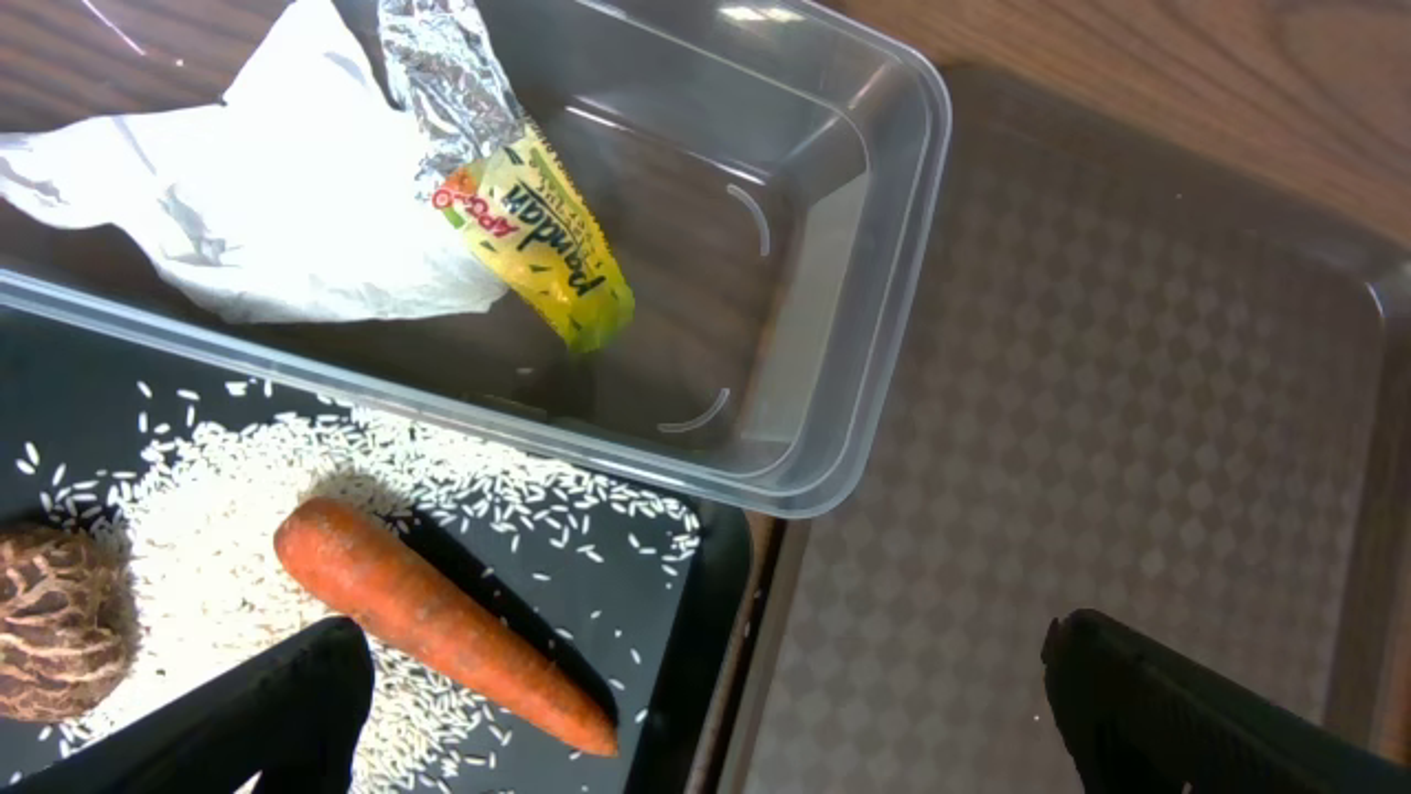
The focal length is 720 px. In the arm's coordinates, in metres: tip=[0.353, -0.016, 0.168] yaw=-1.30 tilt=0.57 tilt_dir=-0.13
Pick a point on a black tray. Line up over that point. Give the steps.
Black tray: at (71, 371)
Spot straight below the gripper: (593, 517)
Offset right in the image ≈ -0.168 m
Offset up in the image ≈ 0.049 m
Image right, in the arm's axes = (cos(yaw), sin(yaw)) = (cos(-1.30), sin(-1.30)) = (0.267, -0.964)
Image up, in the arm's axes = (-sin(yaw), cos(yaw)) = (0.964, 0.267)
Move = offset right × image right + offset up × image up = -0.168 × (0.267, -0.964) + 0.049 × (0.964, 0.267) = (0.002, 0.175) m
Goal = tip + move = (0.353, -0.016) + (0.002, 0.175) = (0.355, 0.159) m
Distance to move = √(0.002² + 0.175²) = 0.175 m
Lined up to begin with (within 0.02 m)? 0.175 ≥ 0.02, so no
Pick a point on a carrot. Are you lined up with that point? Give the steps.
Carrot: at (364, 574)
Spot straight below the gripper: (593, 517)
Offset right in the image ≈ -0.072 m
Offset up in the image ≈ -0.014 m
Image right, in the arm's axes = (cos(yaw), sin(yaw)) = (cos(-1.30), sin(-1.30)) = (0.267, -0.964)
Image up, in the arm's axes = (-sin(yaw), cos(yaw)) = (0.964, 0.267)
Move = offset right × image right + offset up × image up = -0.072 × (0.267, -0.964) + (-0.014) × (0.964, 0.267) = (-0.033, 0.066) m
Goal = tip + move = (0.353, -0.016) + (-0.033, 0.066) = (0.320, 0.050) m
Distance to move = √((-0.033)² + 0.066²) = 0.074 m
Lined up (within 0.02 m)? 0.074 ≥ 0.02, so no
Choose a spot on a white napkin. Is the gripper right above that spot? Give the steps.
White napkin: at (256, 188)
Spot straight below the gripper: (593, 517)
Offset right in the image ≈ -0.112 m
Offset up in the image ≈ 0.109 m
Image right, in the arm's axes = (cos(yaw), sin(yaw)) = (cos(-1.30), sin(-1.30)) = (0.267, -0.964)
Image up, in the arm's axes = (-sin(yaw), cos(yaw)) = (0.964, 0.267)
Move = offset right × image right + offset up × image up = -0.112 × (0.267, -0.964) + 0.109 × (0.964, 0.267) = (0.075, 0.137) m
Goal = tip + move = (0.353, -0.016) + (0.075, 0.137) = (0.428, 0.121) m
Distance to move = √(0.075² + 0.137²) = 0.156 m
Lined up (within 0.02 m)? 0.156 ≥ 0.02, so no
